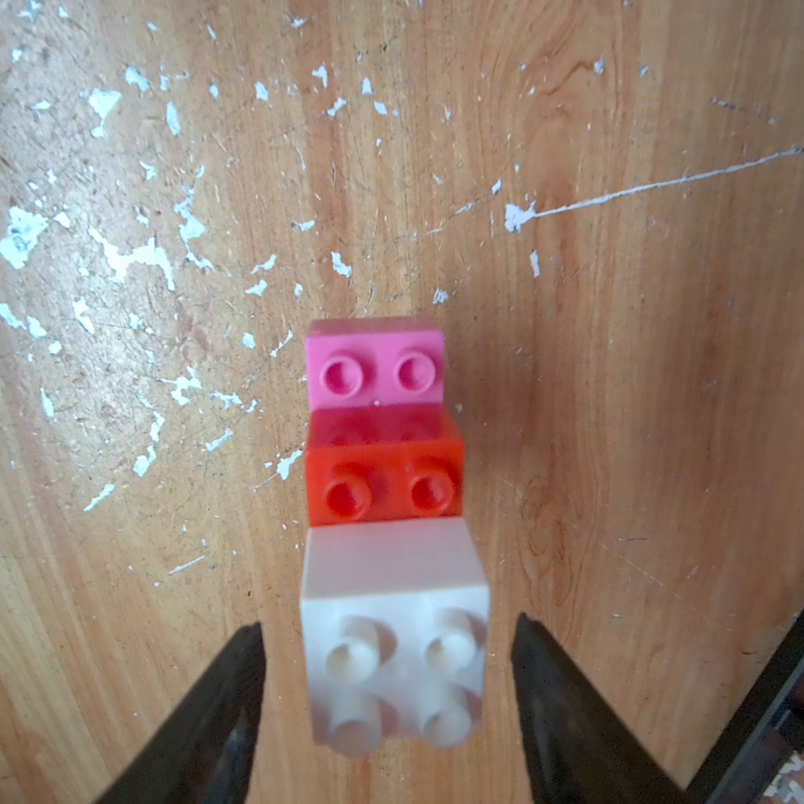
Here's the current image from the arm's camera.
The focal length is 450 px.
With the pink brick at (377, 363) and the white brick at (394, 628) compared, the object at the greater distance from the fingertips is the pink brick.
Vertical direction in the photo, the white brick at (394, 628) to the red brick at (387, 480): up.
